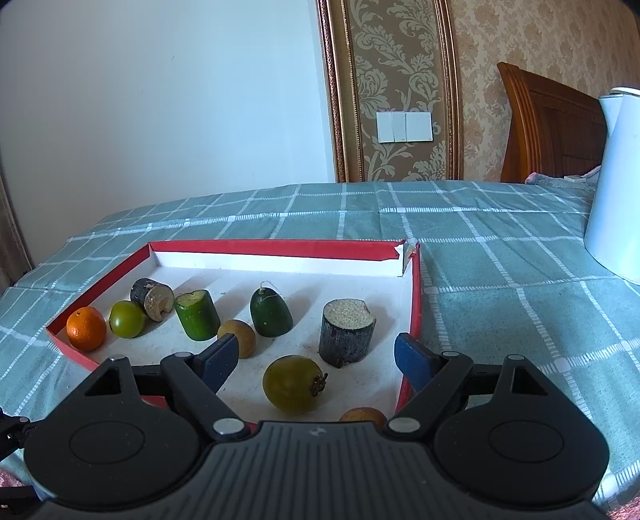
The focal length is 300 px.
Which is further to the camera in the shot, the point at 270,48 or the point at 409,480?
the point at 270,48

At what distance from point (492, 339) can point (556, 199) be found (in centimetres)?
46.9

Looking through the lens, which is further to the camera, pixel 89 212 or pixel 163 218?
pixel 89 212

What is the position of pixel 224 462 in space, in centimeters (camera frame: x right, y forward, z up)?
(-1.7, 4.4, -3.5)

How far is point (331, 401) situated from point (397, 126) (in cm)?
77.6

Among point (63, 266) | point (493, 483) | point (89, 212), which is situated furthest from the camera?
point (89, 212)

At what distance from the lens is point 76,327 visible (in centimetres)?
19.9

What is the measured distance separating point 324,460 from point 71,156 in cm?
110.6

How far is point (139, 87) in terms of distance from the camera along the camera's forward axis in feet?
2.121

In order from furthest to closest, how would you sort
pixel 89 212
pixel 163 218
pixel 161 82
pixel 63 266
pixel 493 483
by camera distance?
pixel 89 212 → pixel 161 82 → pixel 163 218 → pixel 63 266 → pixel 493 483

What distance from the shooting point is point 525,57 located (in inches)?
27.90

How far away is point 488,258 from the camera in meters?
0.290

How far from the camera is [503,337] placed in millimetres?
193

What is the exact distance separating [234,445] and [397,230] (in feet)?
1.157

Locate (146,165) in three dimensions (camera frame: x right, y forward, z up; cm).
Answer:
(-51.9, 76.4, 30.9)

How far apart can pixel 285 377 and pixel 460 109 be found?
3.020 ft

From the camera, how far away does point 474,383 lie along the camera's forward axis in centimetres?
8.1

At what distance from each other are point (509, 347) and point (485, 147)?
36.89 inches

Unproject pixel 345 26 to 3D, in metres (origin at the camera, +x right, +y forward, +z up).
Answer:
(0.073, 0.590, 0.623)

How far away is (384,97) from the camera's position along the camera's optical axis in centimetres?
70.5

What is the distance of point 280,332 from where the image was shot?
221 millimetres

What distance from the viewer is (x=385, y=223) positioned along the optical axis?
391mm

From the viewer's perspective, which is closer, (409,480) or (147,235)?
(409,480)
